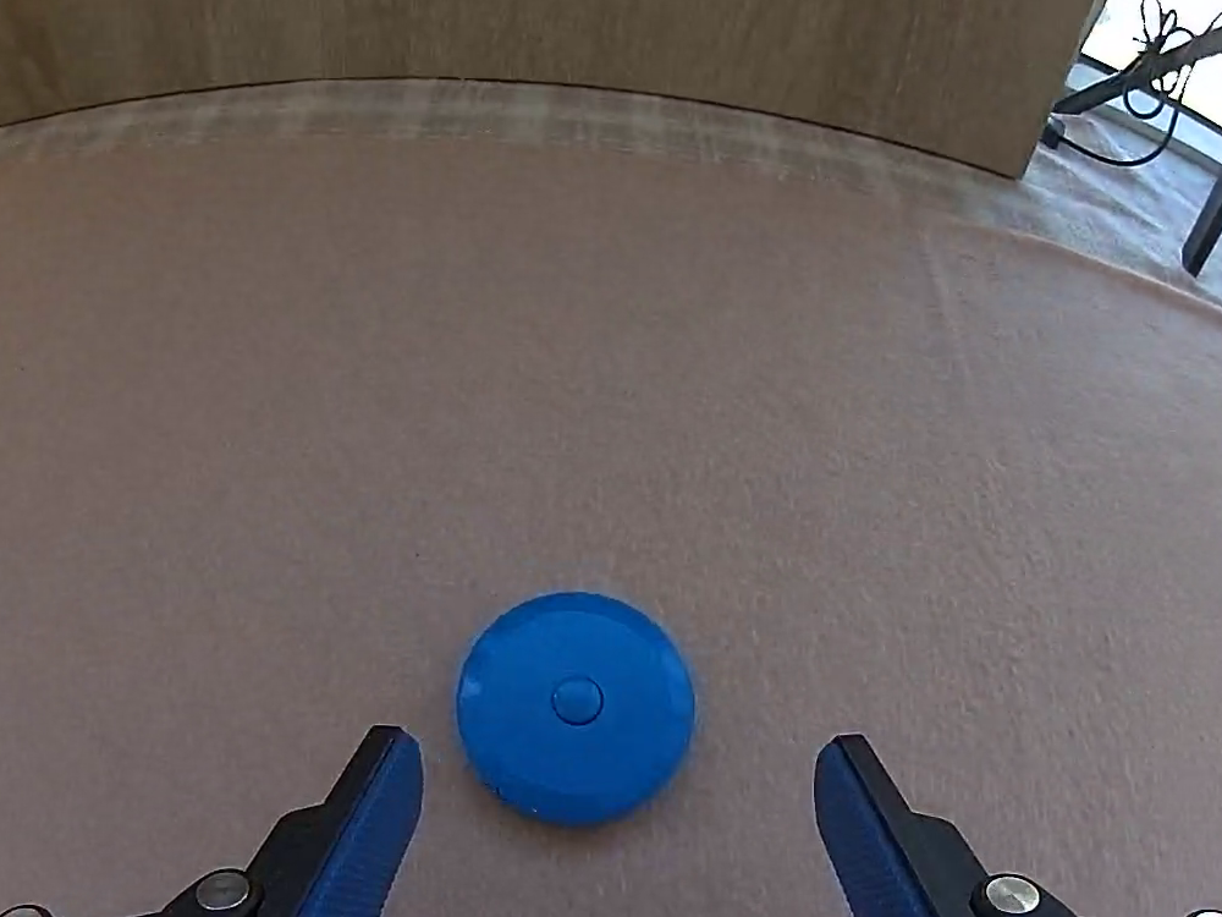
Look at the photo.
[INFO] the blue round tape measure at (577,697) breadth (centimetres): 4.9
